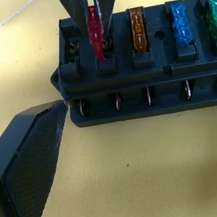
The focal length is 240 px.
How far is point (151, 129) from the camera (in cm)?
12.0
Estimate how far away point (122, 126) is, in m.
0.12
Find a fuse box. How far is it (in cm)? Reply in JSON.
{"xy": [167, 75], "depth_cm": 10.8}
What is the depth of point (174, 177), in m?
0.11
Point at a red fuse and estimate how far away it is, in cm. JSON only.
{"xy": [95, 35], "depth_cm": 8.7}
